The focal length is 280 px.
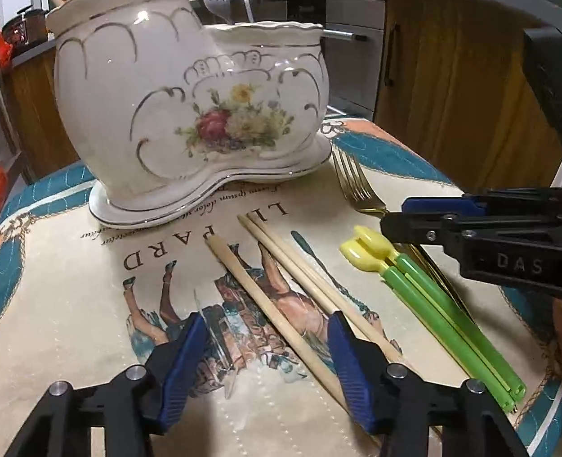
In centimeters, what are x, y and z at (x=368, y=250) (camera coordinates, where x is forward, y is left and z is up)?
(15.3, -5.0, -1.2)

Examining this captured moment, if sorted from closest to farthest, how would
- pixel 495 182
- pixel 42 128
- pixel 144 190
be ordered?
1. pixel 144 190
2. pixel 495 182
3. pixel 42 128

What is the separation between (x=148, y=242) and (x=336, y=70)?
0.690 meters

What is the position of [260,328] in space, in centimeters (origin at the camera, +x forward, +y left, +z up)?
(12.1, 0.9, -4.5)

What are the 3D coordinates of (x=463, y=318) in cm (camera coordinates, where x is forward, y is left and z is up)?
(11.4, -9.4, -4.3)

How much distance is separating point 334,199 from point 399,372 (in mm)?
142

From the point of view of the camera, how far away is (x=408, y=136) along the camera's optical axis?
546 millimetres

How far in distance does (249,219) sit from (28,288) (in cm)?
16.4

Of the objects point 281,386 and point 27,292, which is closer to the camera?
point 281,386

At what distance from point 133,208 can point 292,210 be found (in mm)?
103

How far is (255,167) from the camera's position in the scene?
0.589 feet

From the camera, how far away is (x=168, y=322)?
12.2 cm

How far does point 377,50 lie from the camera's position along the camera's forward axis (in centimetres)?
50.6

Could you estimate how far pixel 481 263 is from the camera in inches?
3.33

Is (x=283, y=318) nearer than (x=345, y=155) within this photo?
Yes

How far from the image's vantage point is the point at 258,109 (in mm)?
146

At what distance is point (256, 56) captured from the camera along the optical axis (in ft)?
0.424

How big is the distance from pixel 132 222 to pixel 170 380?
10.6 centimetres

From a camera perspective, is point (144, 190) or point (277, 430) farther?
point (144, 190)

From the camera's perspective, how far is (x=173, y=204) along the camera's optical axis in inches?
6.12

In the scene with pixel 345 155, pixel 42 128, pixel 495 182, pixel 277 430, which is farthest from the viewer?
pixel 42 128

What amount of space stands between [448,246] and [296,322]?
0.081 meters

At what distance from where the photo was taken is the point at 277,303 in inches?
5.23
